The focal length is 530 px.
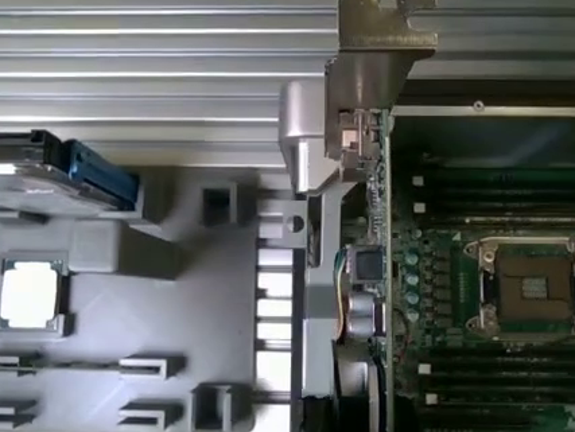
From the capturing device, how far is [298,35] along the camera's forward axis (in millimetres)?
455

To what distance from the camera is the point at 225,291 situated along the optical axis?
1.377 ft

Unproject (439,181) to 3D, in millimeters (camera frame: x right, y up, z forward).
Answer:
(117, 27, 401)

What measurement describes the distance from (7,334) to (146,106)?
0.700 ft

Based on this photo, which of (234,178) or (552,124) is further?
(234,178)

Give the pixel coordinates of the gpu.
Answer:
[364, 287]

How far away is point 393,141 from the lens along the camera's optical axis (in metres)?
0.343

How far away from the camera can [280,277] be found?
1.390ft

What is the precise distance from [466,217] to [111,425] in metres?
0.315

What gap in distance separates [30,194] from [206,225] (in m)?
0.127

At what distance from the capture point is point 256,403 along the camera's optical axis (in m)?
0.413

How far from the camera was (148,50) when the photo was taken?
462mm

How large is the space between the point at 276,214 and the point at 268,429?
0.549 feet

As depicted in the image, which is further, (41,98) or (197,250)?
(41,98)

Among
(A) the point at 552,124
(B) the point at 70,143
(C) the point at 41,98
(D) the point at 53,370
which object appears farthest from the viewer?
(C) the point at 41,98

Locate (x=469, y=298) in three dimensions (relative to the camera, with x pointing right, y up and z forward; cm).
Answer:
(13.6, -6.1, 39.0)

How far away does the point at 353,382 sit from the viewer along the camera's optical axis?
0.133m

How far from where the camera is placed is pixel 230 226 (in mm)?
424
